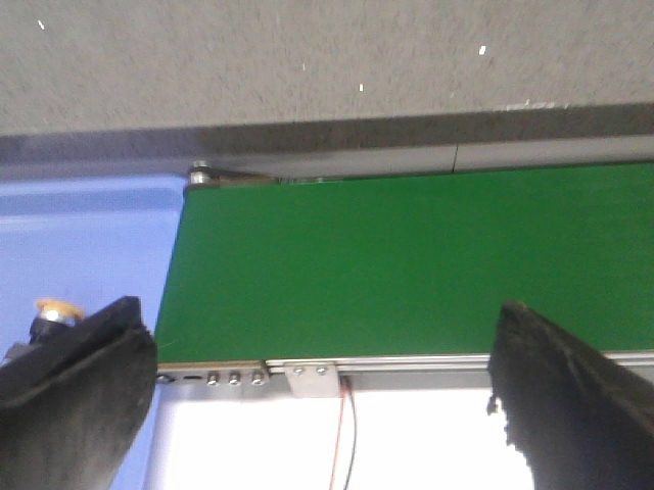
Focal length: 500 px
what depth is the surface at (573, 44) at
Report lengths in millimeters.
about 450 mm

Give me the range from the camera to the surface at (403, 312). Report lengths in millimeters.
about 331 mm

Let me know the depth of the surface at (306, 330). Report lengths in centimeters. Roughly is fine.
about 33 cm

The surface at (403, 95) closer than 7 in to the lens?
no

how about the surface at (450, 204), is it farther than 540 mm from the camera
no

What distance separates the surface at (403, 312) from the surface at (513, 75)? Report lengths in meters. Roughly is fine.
about 0.24 m

